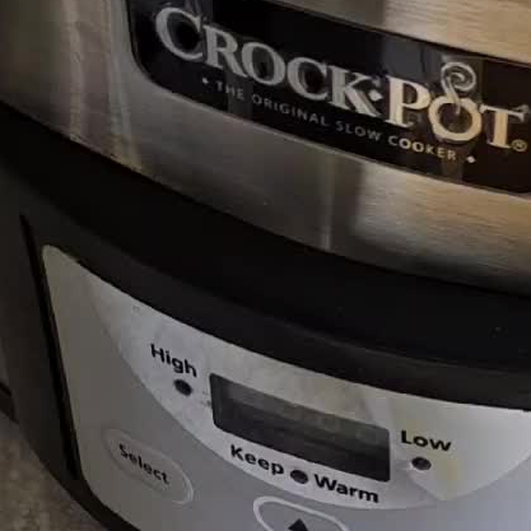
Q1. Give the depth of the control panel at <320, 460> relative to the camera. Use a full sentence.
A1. From the viewpoint of this photo, the control panel at <320, 460> is 24 inches away.

